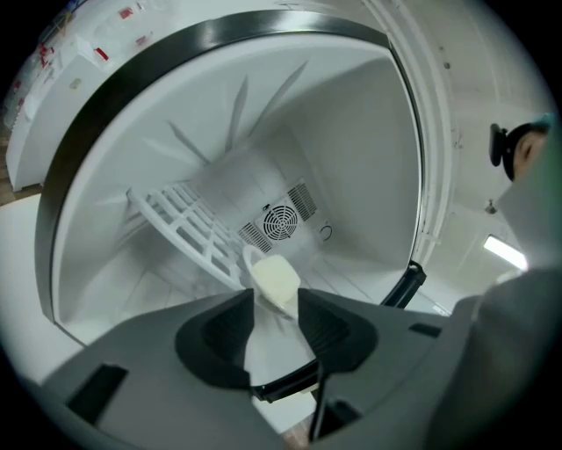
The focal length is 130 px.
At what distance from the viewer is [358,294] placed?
0.806ft

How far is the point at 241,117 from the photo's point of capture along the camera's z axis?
0.09 metres

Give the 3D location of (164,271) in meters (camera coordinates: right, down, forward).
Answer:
(-0.226, 0.091, 0.203)

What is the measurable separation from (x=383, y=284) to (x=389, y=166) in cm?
23.9

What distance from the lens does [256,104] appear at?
0.08 metres

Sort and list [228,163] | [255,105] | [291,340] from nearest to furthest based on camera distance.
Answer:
[255,105]
[228,163]
[291,340]

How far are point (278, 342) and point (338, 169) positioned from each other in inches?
15.34

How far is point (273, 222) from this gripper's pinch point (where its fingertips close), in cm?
18.3

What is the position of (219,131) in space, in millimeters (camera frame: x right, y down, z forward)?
(-48, -74, 88)

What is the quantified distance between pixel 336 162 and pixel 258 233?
20.9 centimetres

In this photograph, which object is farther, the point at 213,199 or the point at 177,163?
the point at 213,199

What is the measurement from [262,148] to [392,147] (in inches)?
8.13

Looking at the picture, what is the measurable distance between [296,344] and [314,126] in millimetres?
425

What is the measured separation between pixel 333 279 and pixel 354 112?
33.4cm

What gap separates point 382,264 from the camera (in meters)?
0.26

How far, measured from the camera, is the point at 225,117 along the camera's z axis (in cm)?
7.0

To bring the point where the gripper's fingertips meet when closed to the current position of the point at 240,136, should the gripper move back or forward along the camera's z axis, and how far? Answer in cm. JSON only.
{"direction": "forward", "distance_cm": 3.7}

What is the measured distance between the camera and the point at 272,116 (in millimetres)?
138

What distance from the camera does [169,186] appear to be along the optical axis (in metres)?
0.11

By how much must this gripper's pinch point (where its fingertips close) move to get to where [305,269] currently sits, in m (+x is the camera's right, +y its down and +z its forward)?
(0.064, 0.076, 0.257)

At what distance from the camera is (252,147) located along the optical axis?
0.719 ft

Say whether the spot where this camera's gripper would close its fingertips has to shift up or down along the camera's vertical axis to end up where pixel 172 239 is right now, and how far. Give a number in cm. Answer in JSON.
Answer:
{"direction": "up", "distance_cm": 4.4}

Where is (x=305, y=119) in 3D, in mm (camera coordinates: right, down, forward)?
(42, -177, 187)

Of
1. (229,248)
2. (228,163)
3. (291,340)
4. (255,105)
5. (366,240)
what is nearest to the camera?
(255,105)

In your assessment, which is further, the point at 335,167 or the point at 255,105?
the point at 335,167

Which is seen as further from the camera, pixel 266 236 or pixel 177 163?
pixel 266 236

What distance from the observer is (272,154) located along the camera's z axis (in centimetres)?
23.8
